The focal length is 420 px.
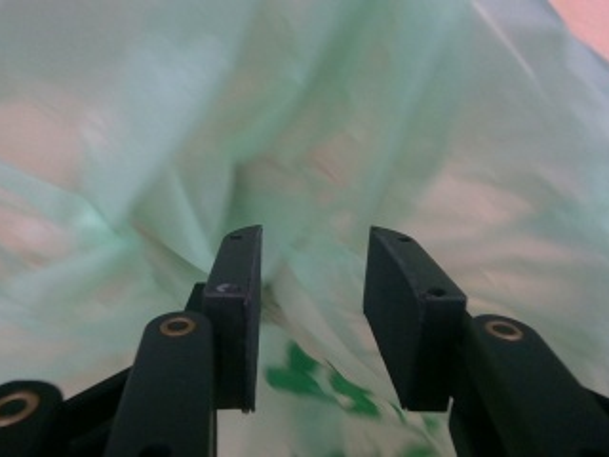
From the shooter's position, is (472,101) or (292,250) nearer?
(292,250)

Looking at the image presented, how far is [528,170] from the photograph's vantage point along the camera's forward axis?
0.25 meters

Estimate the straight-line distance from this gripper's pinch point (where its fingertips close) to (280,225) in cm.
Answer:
11.7

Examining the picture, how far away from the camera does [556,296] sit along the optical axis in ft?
0.80

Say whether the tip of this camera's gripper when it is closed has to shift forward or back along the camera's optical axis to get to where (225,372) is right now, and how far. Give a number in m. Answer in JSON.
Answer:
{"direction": "back", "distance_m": 0.037}

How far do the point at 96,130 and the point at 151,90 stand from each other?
38 millimetres

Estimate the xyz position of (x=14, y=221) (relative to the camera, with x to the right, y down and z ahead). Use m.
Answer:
(-0.153, -0.004, 0.206)

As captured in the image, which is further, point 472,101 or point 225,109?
point 472,101

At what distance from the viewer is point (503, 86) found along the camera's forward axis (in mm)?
255

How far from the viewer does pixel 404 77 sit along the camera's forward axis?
0.25 m

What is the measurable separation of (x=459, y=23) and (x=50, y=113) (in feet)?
0.79

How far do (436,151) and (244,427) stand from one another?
0.19 meters

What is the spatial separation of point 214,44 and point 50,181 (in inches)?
4.68

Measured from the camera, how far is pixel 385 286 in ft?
0.31

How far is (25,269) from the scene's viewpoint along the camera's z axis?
0.20 m

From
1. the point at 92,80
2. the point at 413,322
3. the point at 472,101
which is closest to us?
the point at 413,322

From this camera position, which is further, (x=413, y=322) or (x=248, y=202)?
(x=248, y=202)

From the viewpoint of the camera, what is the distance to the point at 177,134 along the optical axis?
0.22 m

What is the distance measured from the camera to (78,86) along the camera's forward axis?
0.729 ft

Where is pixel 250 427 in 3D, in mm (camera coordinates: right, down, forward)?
(-28, 103, 212)

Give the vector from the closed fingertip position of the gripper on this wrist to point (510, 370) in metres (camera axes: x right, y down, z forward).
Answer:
(0.030, 0.014, -0.051)

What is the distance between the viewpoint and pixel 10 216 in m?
0.21

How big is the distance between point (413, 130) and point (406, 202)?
0.142 ft

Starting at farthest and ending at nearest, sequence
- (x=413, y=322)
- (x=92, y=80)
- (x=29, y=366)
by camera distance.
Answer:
(x=92, y=80), (x=29, y=366), (x=413, y=322)

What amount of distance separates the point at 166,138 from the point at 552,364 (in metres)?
0.20

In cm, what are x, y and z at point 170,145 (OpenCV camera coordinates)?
(-7.3, -4.5, 21.9)

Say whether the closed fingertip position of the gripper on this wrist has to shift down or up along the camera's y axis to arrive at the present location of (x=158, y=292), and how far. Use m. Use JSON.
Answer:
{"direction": "down", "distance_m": 0.027}
